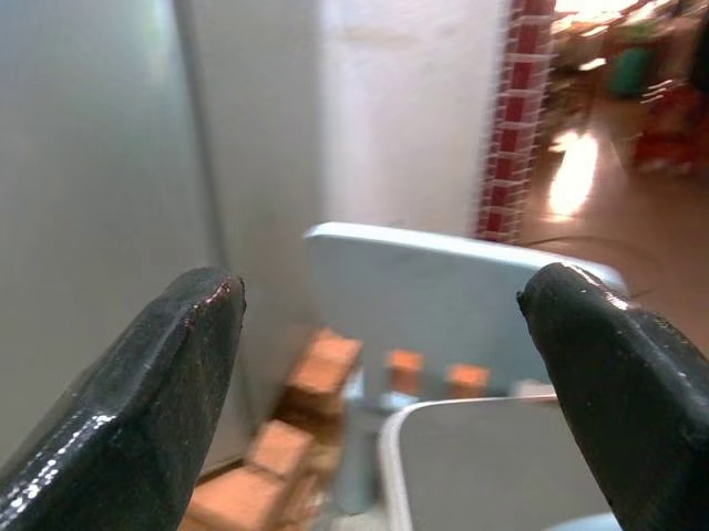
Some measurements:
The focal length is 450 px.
The point at <500, 84> sits deeper in the scene than the point at <167, 39>, by 27.5 cm.
The distance from the camera to the point at <216, 482> minus the distance to the point at <192, 309> comes out to 64.5 cm.
In camera coordinates, the point at <584, 401> has a depth of 8.1 cm.
Relative to the camera, the point at <155, 372> sits at a depth of 6.2 cm.
Measured from the camera, the point at <188, 486> is 7.5 cm away.
The vector from the point at <216, 482> to the point at <155, 372> has a length of 76.5 cm.
